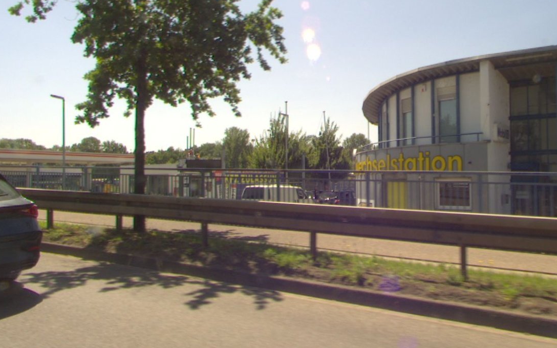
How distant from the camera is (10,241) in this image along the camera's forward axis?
214 inches

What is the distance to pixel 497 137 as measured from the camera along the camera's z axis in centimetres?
1719

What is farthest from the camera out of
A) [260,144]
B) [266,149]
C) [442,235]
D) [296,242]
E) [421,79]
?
[260,144]

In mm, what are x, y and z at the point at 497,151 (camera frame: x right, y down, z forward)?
(8085, -798, 17636)

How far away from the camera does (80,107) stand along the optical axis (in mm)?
10967

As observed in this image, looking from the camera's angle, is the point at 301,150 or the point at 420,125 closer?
the point at 420,125

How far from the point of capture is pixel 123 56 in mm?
8657

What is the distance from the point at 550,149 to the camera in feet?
58.4

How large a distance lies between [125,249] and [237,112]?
4129 millimetres

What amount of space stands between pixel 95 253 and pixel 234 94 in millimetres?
4247

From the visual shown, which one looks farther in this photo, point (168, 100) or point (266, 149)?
point (266, 149)

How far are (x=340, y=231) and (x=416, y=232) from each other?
959 mm

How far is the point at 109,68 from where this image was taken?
33.8 ft

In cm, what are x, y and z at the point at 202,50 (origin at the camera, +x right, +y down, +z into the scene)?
(-124, -198, 855)

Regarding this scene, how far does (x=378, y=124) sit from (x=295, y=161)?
24.6 feet

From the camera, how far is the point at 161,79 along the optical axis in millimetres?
11513

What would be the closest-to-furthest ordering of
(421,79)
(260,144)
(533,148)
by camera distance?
(533,148) → (421,79) → (260,144)

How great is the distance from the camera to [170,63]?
10.4 m

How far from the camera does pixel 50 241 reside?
5840mm

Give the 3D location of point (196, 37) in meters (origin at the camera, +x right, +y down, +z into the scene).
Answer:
(-1.40, -2.29, 8.97)

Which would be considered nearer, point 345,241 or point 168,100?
point 345,241

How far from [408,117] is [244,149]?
622 inches

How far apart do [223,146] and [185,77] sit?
15.2m
